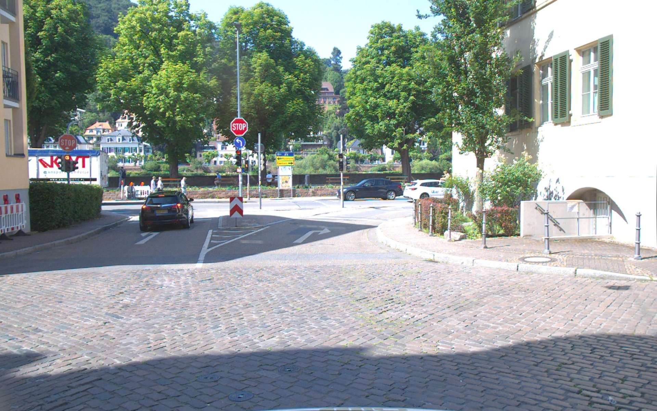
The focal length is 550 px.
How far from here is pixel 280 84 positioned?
46.9m

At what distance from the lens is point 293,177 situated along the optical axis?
53900mm

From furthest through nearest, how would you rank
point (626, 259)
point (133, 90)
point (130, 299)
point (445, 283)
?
point (133, 90) → point (626, 259) → point (445, 283) → point (130, 299)

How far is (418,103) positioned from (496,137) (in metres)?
37.6

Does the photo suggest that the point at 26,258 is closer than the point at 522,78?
Yes

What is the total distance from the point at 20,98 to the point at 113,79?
25758 mm

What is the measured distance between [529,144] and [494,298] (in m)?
10.8

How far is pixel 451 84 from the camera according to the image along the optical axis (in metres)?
17.0

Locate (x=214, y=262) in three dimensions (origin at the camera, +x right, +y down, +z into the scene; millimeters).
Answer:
(-2566, 1229, 11911)

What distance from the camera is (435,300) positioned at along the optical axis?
7.55 metres

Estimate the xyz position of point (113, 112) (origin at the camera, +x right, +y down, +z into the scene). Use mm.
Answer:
(-17752, -6836, 44455)

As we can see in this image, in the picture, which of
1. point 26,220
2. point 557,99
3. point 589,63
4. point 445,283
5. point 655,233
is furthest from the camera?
point 26,220

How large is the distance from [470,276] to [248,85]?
39635 millimetres

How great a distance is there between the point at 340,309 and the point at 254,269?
3.81 metres

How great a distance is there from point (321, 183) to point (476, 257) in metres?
40.6

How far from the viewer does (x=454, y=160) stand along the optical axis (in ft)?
78.4

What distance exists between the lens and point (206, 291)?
8.37 metres

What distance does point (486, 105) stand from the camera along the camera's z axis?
16356mm

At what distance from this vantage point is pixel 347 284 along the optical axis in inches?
347

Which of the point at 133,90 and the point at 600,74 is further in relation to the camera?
the point at 133,90

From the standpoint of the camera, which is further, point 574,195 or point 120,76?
point 120,76

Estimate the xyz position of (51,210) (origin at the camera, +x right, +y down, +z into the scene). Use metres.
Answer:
(-10.27, 0.29, 20.07)

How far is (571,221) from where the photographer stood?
49.4ft
